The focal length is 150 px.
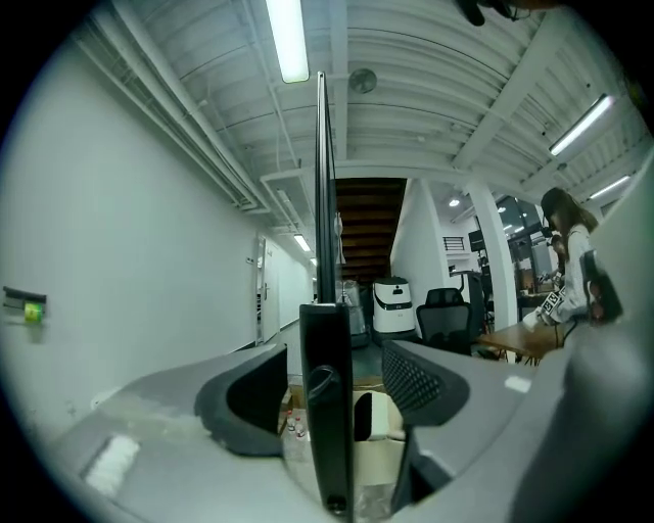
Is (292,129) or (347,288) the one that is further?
(347,288)

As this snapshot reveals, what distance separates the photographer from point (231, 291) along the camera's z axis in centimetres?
209.4

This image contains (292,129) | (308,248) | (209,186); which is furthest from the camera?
(308,248)

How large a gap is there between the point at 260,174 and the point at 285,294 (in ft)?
9.540

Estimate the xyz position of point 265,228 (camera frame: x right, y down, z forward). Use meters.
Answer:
(-1.404, -0.763, 3.191)

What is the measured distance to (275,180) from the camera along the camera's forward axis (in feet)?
6.481

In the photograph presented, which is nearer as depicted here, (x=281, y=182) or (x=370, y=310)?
(x=281, y=182)

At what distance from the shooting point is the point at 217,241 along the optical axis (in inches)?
73.10

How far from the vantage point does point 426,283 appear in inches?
74.05

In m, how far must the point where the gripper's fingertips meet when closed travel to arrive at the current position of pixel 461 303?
1.544

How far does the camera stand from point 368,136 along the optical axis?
1.455m

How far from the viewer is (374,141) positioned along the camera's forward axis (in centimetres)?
151.9

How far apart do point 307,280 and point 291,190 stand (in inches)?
99.74

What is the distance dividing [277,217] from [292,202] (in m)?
0.606

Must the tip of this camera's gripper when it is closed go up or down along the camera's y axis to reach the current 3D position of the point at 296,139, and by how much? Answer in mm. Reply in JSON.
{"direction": "up", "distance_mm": 1502}

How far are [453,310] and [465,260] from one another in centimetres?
314.9

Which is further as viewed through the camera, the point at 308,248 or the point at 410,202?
the point at 308,248

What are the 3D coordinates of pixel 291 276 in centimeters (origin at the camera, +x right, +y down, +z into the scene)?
(-104.2, 36.9, 419.1)

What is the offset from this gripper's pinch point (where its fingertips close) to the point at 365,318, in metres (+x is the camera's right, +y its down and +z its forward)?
(0.543, 0.794, 2.148)

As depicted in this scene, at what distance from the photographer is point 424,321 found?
1.227 meters

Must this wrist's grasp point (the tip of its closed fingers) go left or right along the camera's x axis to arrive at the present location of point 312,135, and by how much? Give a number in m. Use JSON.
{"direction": "left", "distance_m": 0.204}

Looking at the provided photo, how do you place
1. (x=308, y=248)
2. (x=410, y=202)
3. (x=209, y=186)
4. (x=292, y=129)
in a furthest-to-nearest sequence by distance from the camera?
1. (x=308, y=248)
2. (x=410, y=202)
3. (x=209, y=186)
4. (x=292, y=129)

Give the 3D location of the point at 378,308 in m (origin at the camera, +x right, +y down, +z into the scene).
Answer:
(0.729, 0.683, 2.178)

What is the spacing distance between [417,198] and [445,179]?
0.483 meters

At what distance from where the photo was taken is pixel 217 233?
1.856 m

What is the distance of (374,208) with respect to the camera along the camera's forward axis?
7.920ft

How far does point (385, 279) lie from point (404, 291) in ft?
1.122
